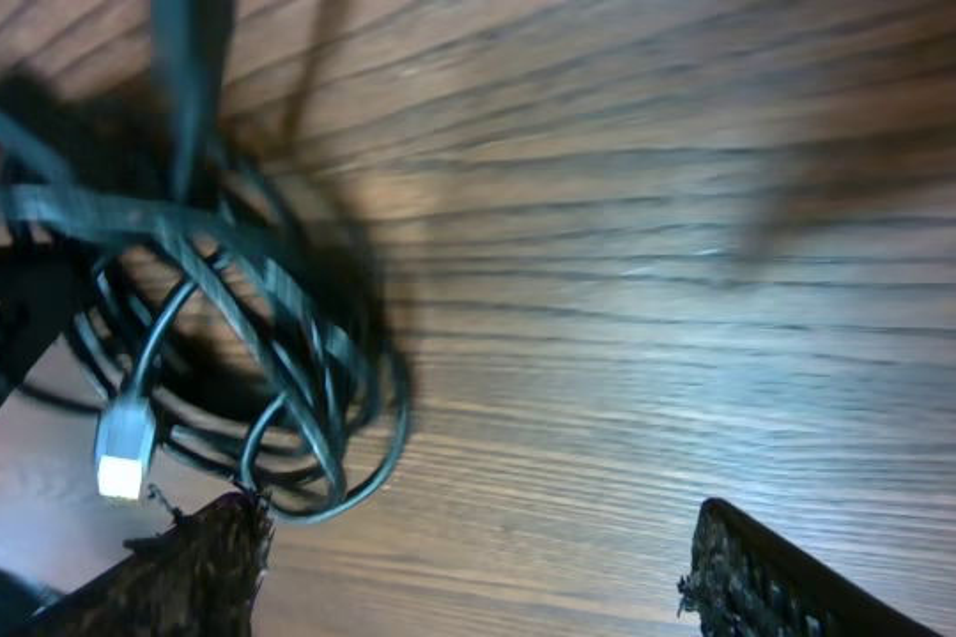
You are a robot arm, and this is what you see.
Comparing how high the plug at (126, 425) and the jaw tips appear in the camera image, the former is higher.
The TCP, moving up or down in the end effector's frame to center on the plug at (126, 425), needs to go 4 centimeters down.
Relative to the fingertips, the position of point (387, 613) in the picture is lower.
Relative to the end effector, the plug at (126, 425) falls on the left.
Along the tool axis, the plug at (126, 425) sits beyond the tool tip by 8 centimeters.
